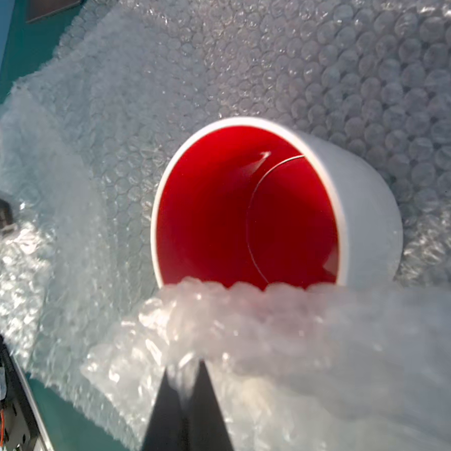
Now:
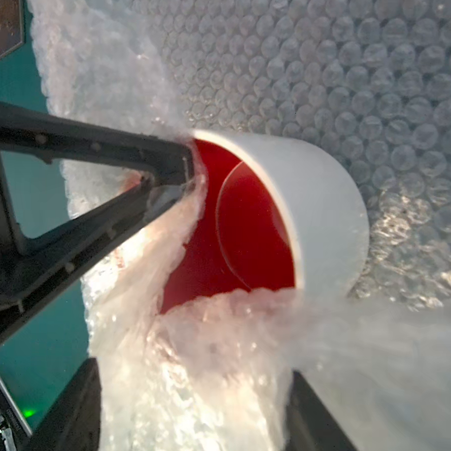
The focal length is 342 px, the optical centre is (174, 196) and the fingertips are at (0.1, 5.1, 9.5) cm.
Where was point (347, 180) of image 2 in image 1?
[388, 196]
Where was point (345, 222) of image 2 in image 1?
[381, 236]
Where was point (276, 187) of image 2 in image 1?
[335, 185]
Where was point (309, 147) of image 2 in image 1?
[355, 158]
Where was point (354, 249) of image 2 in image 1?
[383, 263]
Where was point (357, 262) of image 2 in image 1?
[384, 277]
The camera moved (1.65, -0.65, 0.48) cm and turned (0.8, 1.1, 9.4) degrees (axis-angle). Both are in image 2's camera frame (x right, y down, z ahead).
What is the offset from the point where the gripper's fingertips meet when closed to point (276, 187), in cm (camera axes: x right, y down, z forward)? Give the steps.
Match in image 1: (335, 185)
Lens distortion: small
Corrected for the turn = (335, 185) rotated by (-0.8, -1.1, -9.4) degrees = (323, 164)
Parallax in x = 323 - 276 = 47 px
Pixels from centre = 323 - 174 = 149 px
Depth = (focal length * move right - pixels from centre * move ahead) / parallax = (342 * 1.65 - 149 * 0.48) / 47 = (564.3 - 71.52) / 47 = 492.78 / 47 = 10.5 cm
Right of the camera = (x - centre x) * depth / focal length = (276 - 174) * 10.5 / 342 = 3.1 cm
Down from the camera = (y - centre y) * depth / focal length = (187 - 196) * 10.5 / 342 = -0.3 cm
From the fingertips = (right, down, depth) - fingertips = (3.1, -0.3, 10.5) - (0.1, 5.1, 9.5) = (3.0, -5.4, 1.0) cm
Would the fingertips close on that exact spot? no
